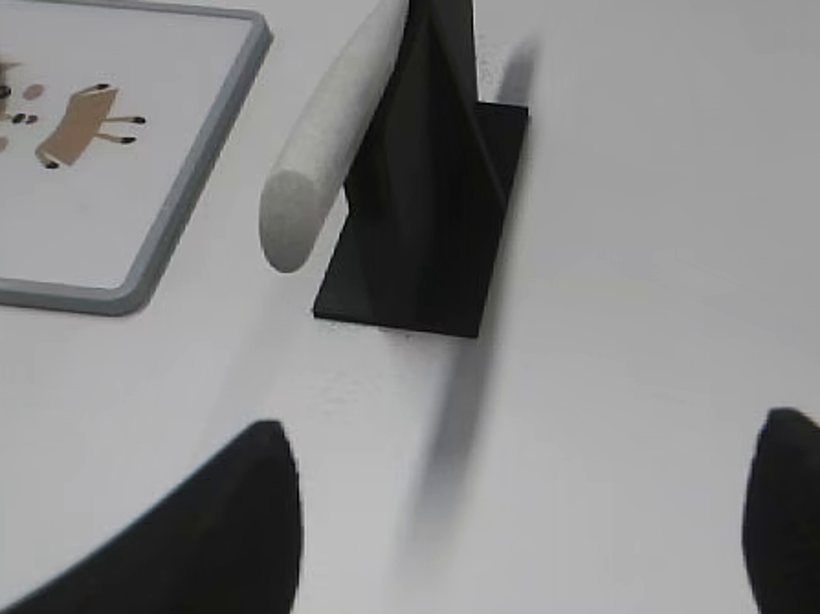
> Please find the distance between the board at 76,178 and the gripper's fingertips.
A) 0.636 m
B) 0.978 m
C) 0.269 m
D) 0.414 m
D
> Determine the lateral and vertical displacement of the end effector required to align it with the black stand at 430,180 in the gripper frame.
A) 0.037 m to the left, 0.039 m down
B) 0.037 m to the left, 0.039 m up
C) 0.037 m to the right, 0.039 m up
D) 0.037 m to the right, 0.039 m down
A
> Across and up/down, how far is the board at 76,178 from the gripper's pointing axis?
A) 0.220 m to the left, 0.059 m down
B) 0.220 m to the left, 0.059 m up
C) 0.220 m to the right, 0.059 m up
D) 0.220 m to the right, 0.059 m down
A
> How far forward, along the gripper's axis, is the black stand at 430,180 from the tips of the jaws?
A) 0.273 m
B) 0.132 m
A
